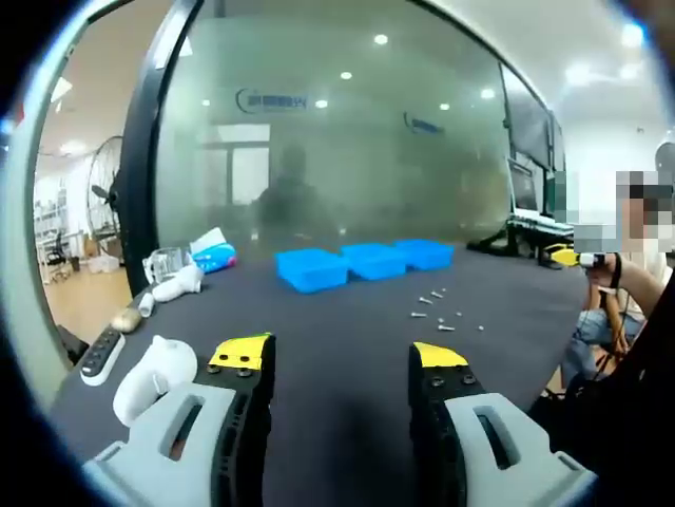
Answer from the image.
- Report the depth difference of the loose hardware at <440, 319> with respect to the surface at <309, 346>.
A) 2.5 centimeters B) 4.8 centimeters C) 9.4 centimeters D) 18.4 centimeters
- B
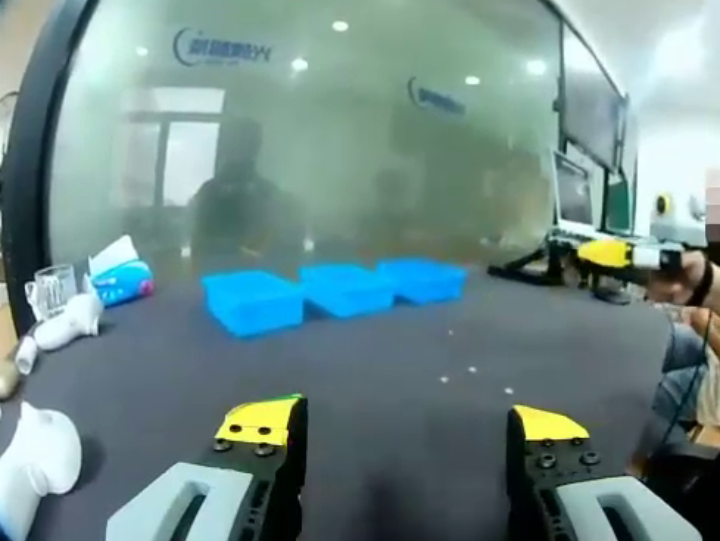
- Report the depth difference of the dark table at <417, 403> with respect to the surface at <396, 454>.
A) 2.5 centimeters B) 6.6 centimeters C) 1.5 centimeters D) 4.1 centimeters
- B
